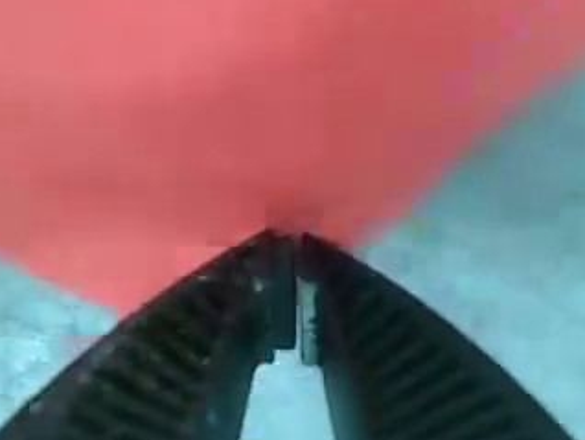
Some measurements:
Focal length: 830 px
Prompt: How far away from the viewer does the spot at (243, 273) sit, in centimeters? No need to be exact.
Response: 12 cm

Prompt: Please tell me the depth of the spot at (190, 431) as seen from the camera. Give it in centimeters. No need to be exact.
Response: 10 cm

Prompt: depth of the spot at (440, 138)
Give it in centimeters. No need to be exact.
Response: 13 cm

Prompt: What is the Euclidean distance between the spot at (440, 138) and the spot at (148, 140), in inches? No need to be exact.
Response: 2 in

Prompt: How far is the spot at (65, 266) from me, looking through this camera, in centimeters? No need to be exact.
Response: 15 cm

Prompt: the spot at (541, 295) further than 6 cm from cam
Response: Yep

